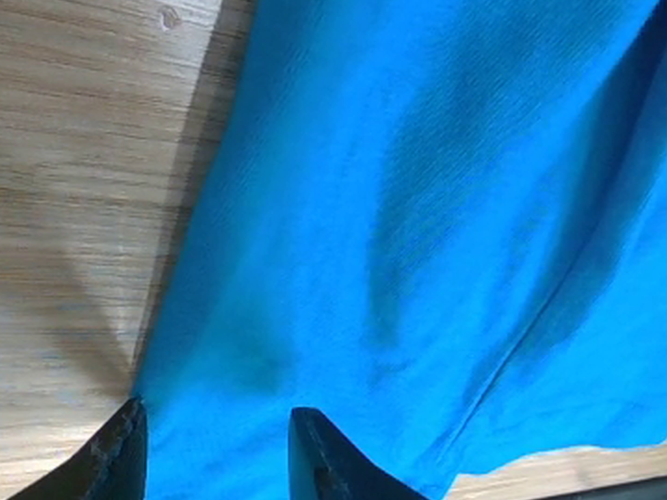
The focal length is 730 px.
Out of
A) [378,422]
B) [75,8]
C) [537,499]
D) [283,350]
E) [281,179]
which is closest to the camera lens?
[75,8]

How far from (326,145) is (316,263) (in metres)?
0.026

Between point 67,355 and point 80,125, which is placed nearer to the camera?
point 80,125

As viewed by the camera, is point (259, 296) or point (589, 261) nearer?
point (259, 296)

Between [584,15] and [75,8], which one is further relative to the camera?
[584,15]

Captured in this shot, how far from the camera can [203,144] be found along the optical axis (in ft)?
0.362

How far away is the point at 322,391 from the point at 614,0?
9.2 centimetres

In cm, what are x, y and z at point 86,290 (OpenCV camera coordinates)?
(-4.1, 0.7, 11.9)

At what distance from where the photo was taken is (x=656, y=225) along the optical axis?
6.99 inches

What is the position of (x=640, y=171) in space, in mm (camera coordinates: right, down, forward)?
(59, -15, 152)

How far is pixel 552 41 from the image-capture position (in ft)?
0.406

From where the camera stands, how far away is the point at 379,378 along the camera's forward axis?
0.543 ft

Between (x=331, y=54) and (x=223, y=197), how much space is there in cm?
2.7

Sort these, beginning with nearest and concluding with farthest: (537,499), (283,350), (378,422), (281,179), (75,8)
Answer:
(75,8) → (281,179) → (283,350) → (378,422) → (537,499)

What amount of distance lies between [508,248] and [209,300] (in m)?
0.065

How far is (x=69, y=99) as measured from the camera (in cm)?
9.6

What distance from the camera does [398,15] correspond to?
0.109 meters

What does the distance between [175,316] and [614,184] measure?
0.092 meters

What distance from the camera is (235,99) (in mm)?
106

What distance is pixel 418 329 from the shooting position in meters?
0.158

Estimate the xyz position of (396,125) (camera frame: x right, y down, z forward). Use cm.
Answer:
(1.0, -2.0, 12.4)

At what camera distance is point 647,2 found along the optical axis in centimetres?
12.4

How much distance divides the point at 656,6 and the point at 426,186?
4.7cm
